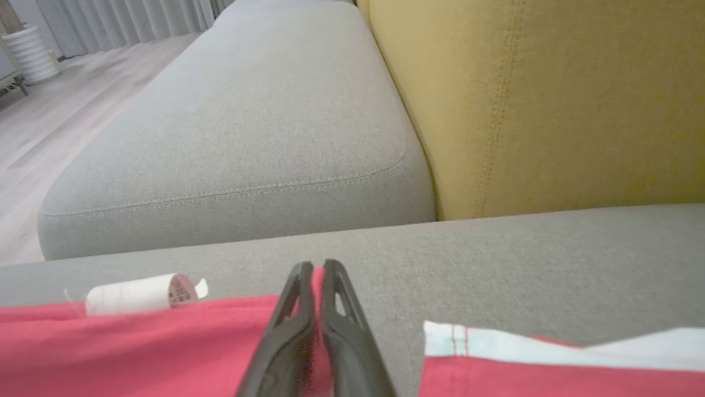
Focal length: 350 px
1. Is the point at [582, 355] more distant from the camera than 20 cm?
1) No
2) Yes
1
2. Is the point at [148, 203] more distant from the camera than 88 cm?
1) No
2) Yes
1
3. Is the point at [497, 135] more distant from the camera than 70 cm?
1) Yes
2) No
2
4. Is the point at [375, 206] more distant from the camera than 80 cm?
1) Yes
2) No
2
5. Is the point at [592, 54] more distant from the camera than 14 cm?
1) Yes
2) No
1
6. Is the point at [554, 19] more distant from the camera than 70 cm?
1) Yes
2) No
2
